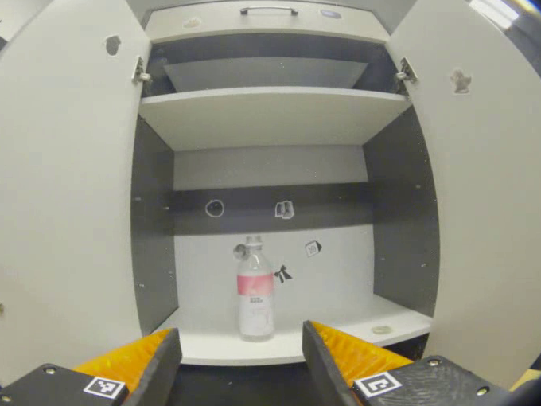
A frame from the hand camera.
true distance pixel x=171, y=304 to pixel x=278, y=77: 61.1 centimetres
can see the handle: true
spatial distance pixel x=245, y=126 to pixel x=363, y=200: 33.6 centimetres
